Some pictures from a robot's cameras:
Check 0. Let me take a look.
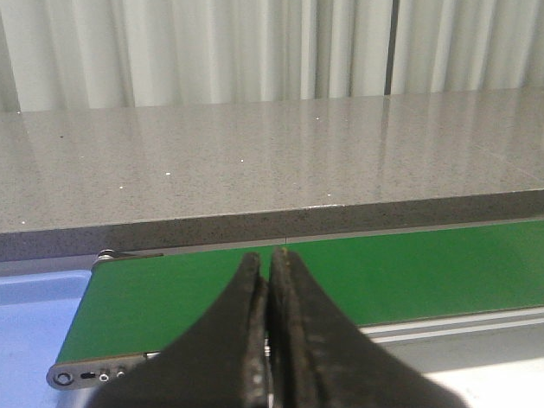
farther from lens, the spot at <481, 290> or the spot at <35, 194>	The spot at <35, 194>.
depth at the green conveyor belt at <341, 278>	45.8 cm.
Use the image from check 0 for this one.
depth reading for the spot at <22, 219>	54.5 cm.
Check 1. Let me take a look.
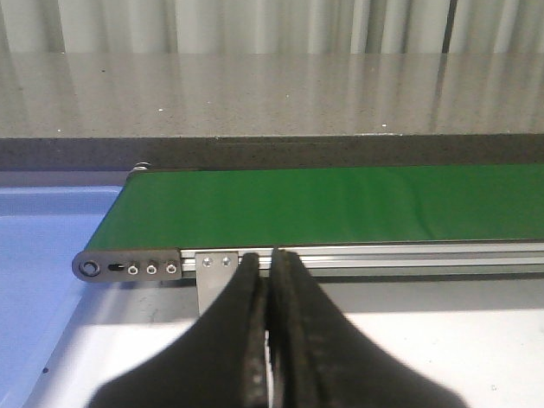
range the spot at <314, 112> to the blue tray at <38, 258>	37.8 cm.
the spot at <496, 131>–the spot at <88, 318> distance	48.5 cm.
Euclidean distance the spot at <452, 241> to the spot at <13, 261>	41.4 cm.
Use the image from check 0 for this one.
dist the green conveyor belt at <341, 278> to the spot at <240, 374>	40.6 cm.
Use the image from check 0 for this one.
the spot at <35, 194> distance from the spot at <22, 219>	7.5 cm.
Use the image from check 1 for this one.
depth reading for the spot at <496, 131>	51.1 cm.
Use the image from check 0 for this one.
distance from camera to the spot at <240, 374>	6.3 cm.
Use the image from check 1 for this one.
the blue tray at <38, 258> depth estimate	43.7 cm.
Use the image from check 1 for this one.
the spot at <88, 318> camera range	36.2 cm.
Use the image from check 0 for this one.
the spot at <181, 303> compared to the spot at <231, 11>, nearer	The spot at <181, 303>.
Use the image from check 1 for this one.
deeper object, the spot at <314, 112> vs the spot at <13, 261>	The spot at <314, 112>.
